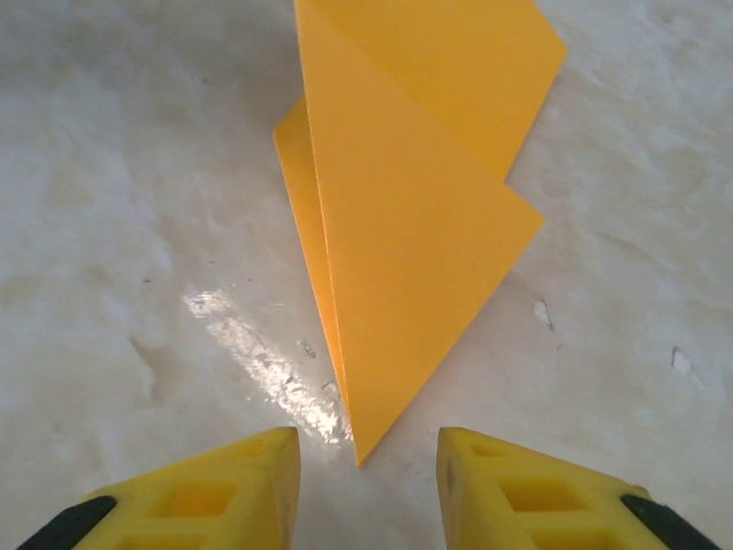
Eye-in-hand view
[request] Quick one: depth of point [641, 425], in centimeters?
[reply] 15
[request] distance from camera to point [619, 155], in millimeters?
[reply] 194
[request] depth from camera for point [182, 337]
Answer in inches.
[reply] 6
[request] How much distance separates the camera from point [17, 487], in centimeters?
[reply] 14
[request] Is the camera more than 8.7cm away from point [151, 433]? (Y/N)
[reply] Y
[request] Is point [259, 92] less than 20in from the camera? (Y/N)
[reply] Y
